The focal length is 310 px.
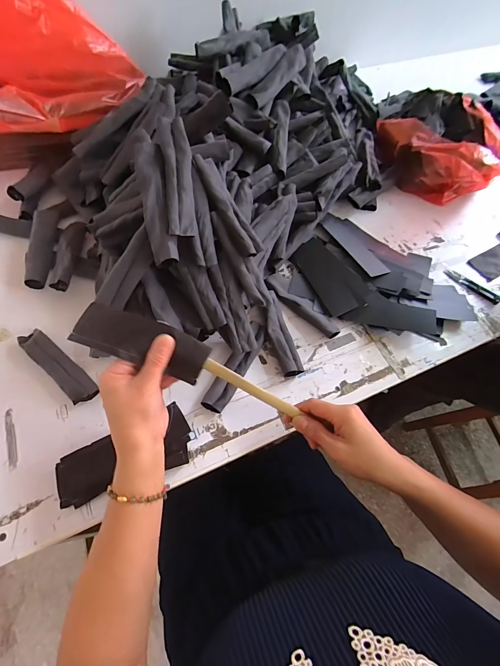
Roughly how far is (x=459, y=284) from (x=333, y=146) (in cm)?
36.1

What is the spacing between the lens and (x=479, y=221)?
635mm

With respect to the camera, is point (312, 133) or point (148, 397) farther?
point (312, 133)

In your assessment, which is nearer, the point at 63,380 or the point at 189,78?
the point at 63,380

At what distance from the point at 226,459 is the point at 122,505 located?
0.14 meters

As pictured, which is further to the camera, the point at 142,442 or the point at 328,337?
the point at 328,337

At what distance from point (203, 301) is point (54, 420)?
255mm

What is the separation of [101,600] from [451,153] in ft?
2.83

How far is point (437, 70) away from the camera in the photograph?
1001mm

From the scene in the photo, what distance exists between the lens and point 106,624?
28.7cm

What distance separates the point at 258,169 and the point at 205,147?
0.485ft

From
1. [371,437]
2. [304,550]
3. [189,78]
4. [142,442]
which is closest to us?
[142,442]

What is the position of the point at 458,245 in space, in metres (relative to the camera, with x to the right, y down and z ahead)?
(0.408, -0.171, 0.612)

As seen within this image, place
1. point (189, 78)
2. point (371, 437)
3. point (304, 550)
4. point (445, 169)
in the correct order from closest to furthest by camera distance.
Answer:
point (371, 437)
point (304, 550)
point (189, 78)
point (445, 169)

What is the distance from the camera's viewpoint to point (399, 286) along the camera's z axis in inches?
20.73

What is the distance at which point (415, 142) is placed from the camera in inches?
24.35

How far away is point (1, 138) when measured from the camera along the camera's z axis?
2.057 feet

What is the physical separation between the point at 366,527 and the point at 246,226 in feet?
1.68

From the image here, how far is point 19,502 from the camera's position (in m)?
0.37

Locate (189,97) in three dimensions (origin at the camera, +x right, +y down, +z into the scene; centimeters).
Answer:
(-10.0, -39.0, 51.8)

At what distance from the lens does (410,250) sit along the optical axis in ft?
2.00

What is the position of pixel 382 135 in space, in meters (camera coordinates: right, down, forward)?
(0.296, -0.441, 0.699)

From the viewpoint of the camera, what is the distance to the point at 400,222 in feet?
2.12
